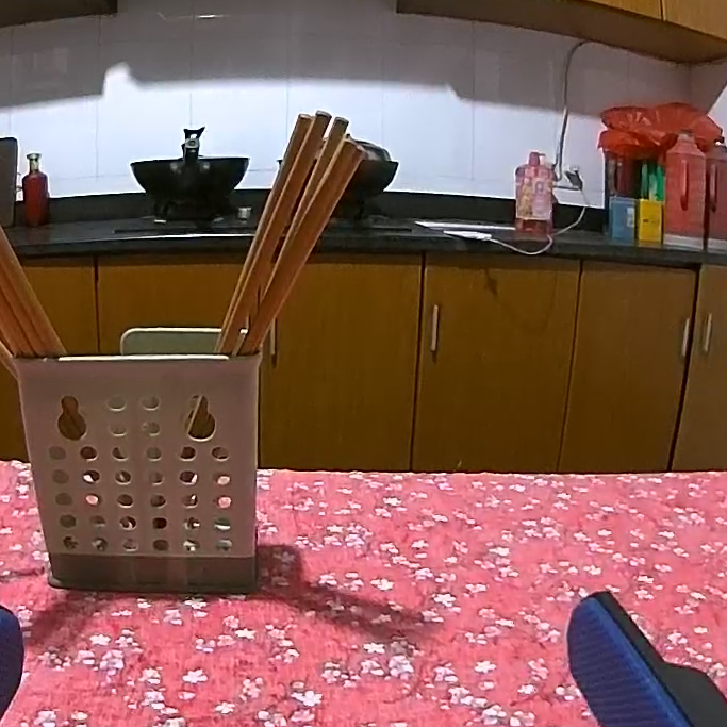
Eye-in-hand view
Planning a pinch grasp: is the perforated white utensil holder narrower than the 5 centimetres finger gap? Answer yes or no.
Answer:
No
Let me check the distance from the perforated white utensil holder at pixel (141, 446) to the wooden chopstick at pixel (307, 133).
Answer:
Approx. 18.2 centimetres
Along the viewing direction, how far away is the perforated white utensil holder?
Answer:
Approx. 34.5 centimetres
